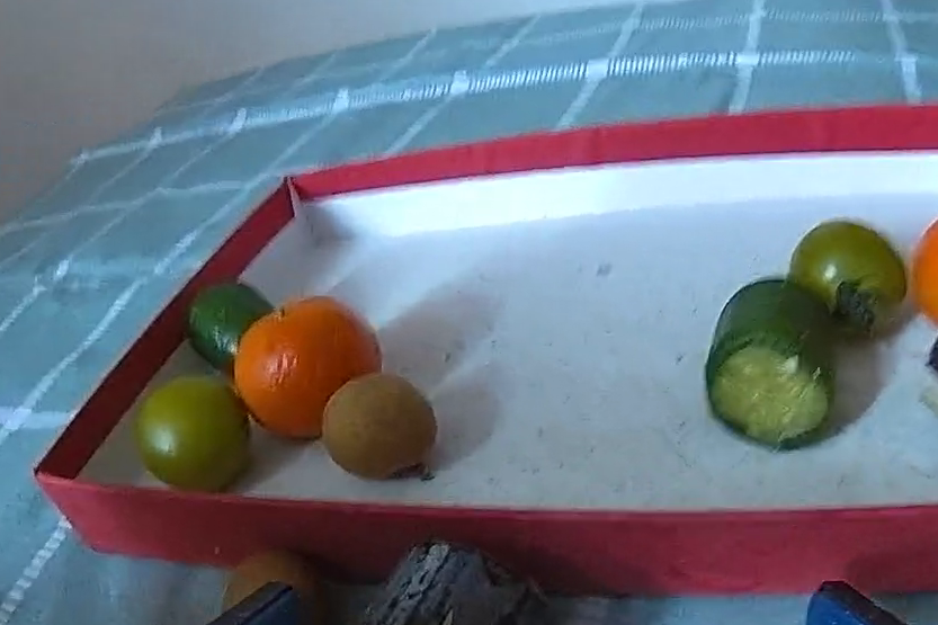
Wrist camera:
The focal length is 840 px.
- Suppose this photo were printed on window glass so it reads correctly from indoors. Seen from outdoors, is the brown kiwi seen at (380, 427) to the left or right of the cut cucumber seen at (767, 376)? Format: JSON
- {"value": "right"}
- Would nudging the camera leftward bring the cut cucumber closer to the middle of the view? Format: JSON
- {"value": "no"}
